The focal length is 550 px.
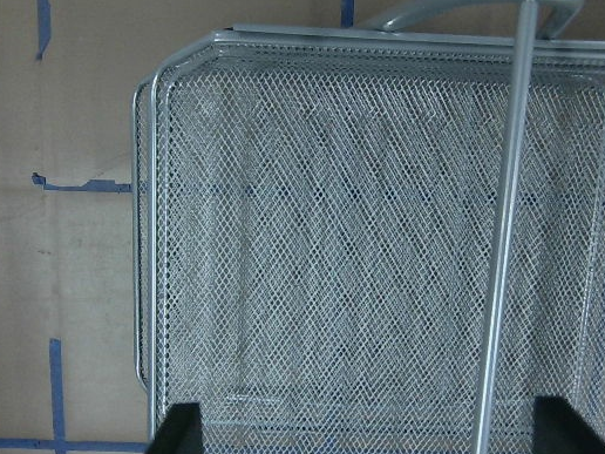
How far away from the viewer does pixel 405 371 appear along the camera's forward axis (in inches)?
16.98

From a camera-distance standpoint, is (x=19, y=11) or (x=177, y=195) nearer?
(x=177, y=195)

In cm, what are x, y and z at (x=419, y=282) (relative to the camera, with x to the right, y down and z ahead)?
(9.0, 4.3, 42.0)

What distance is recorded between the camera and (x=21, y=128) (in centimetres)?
45.5

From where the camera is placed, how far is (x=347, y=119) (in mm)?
398

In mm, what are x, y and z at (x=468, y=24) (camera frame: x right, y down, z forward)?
(133, -163, 430)

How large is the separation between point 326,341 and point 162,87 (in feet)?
0.755

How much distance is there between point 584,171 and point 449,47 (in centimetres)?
19.9

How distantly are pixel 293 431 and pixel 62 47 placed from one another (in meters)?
0.358

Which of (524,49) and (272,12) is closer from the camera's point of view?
(524,49)

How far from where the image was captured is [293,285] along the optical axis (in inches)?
16.68

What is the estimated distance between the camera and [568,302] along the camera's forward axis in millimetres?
412

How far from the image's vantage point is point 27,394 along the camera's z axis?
0.497 m

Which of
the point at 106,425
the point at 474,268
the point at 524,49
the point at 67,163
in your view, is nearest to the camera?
the point at 524,49

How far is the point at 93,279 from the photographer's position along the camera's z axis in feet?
1.563

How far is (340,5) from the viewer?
431 mm

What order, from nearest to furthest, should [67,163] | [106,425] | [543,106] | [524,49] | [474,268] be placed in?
[524,49] < [543,106] < [474,268] < [67,163] < [106,425]

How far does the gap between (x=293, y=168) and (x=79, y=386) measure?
0.918ft

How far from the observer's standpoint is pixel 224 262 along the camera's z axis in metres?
0.422

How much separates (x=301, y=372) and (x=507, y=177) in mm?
286

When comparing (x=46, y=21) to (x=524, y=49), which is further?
(x=46, y=21)

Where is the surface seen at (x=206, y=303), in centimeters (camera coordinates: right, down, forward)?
(-7.4, 5.9, 42.9)

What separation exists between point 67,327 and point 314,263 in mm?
231
